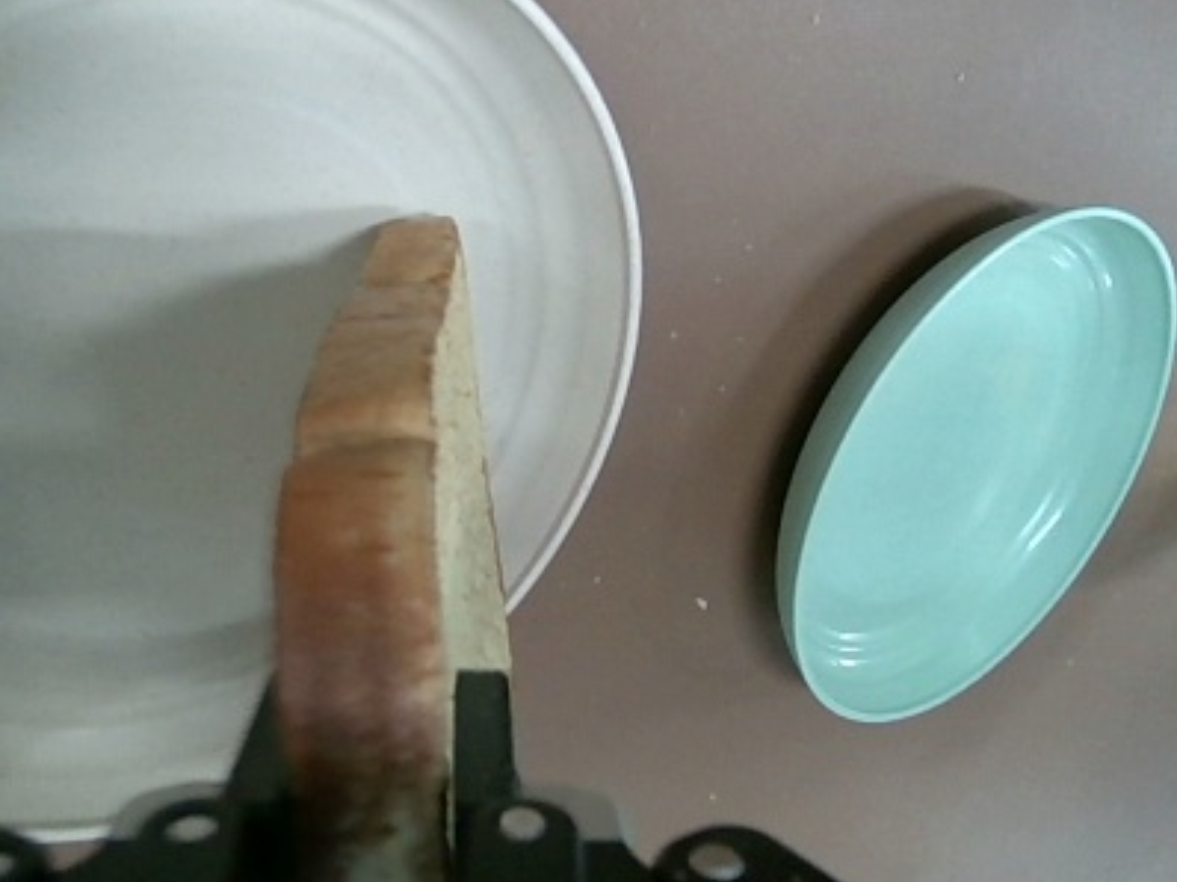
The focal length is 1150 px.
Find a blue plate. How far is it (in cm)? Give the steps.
Position in the image: (977, 439)
Endpoints: (824, 700), (1118, 210)
Span in the image = √((1118 - 824)² + (700 - 210)²) = 571 px
Actual span ≈ 19.4 cm
Distance = focal length × actual span / span in the image = 1150 × 19.4 / 571 = 39.1 cm
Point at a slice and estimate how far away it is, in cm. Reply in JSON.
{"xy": [385, 584], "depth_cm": 11.6}
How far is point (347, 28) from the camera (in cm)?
22.6
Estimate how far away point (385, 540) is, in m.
0.117
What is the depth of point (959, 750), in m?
0.532
